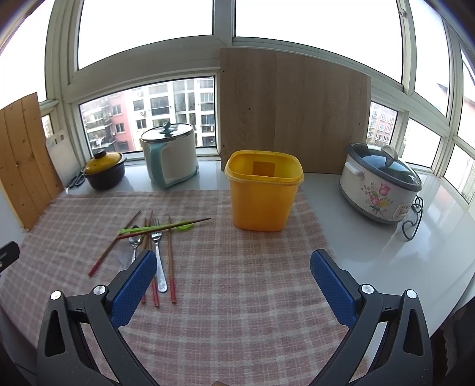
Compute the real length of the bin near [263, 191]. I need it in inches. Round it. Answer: 7 inches
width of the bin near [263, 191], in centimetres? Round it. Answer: 12 centimetres
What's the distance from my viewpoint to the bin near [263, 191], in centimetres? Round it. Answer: 31 centimetres
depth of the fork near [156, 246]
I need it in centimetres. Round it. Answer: 34 centimetres
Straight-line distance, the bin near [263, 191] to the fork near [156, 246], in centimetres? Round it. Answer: 24 centimetres
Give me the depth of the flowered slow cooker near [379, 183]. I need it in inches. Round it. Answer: 13 inches
